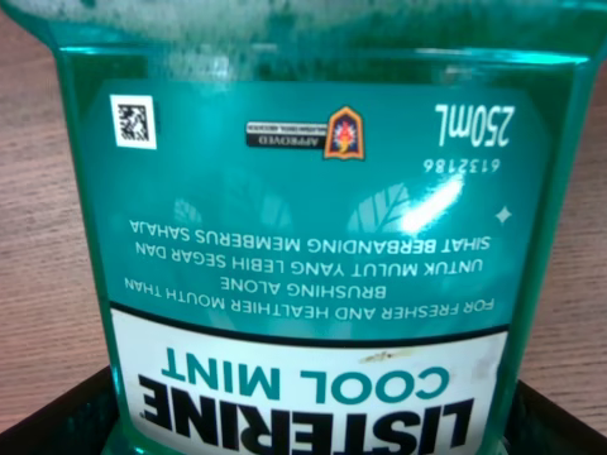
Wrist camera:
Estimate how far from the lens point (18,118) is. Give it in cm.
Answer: Close to 16.2cm.
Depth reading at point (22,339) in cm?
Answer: Approximately 16.5cm.
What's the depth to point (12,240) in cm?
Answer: 16.4cm, roughly.
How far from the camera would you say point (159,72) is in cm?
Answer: 4.7cm or so.
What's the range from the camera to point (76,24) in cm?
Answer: That's 4.9cm.
